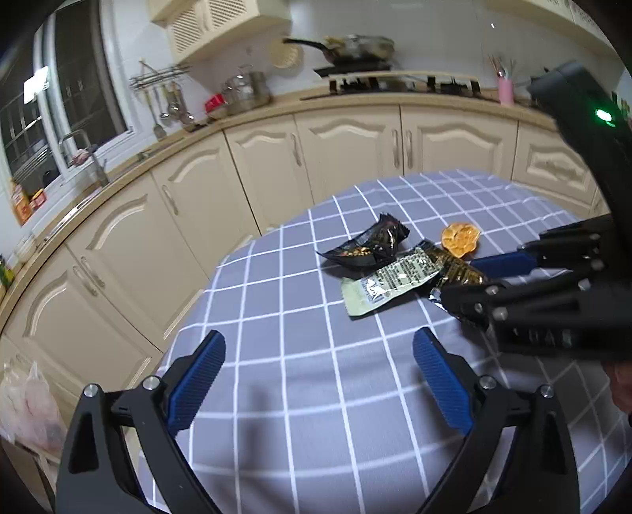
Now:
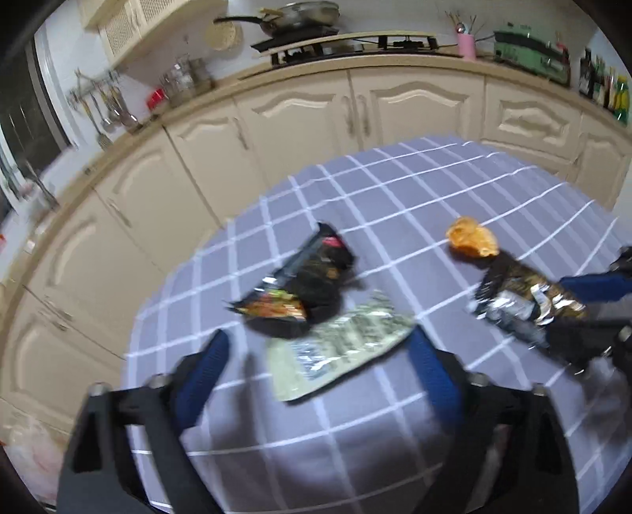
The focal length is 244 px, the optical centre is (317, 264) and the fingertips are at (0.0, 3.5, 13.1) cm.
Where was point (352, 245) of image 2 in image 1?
[407, 227]
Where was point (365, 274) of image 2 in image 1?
[409, 248]
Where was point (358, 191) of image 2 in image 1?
[407, 200]
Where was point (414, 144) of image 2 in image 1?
[450, 174]
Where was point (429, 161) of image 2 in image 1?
[460, 187]
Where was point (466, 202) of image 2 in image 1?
[483, 216]
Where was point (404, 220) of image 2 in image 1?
[439, 221]
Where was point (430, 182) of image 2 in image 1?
[459, 201]
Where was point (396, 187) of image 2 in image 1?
[435, 201]
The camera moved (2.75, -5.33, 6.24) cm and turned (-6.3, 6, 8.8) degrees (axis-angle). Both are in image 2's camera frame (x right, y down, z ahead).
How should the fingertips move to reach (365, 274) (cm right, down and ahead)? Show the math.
Match in image 1: (409, 248)
Lens distortion: small
With the camera's turn undone = (409, 248) rotated by (6.3, -6, -8.8) degrees = (377, 210)
Shift in y = 210 - 274 = -64 px
Pixels from centre = 210 - 264 = -54 px
Depth = (focal length · move down - pixels from centre · move ahead) / shift = (244 · (-5.33) - (-54) · 6.24) / (-64) = (-1300.52 - (-336.96)) / (-64) = -963.56 / (-64) = 15.1 cm
Right of the camera = (x - centre x) · depth / focal length = (365 - 317) · 15.1 / 244 = 3.0 cm
Down from the camera = (y - centre y) · depth / focal length = (274 - 264) · 15.1 / 244 = 0.6 cm
Offset = (right, down, depth) - fingertips = (3.0, 0.6, 15.1) - (0.0, 3.5, 13.1) = (3.0, -2.9, 2.0) cm
Is that point where the fingertips would close? no
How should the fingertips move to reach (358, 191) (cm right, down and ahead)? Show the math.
Match in image 1: (407, 200)
Lens distortion: too large to triangulate
Depth by eye ≈ 20.1 cm
Right of the camera ≈ 3.5 cm
Down from the camera ≈ -6.3 cm
Offset = (right, down, depth) - fingertips = (3.5, -6.3, 20.1) - (0.0, 3.5, 13.1) = (3.5, -9.8, 7.0) cm
Is that point where the fingertips would close? no
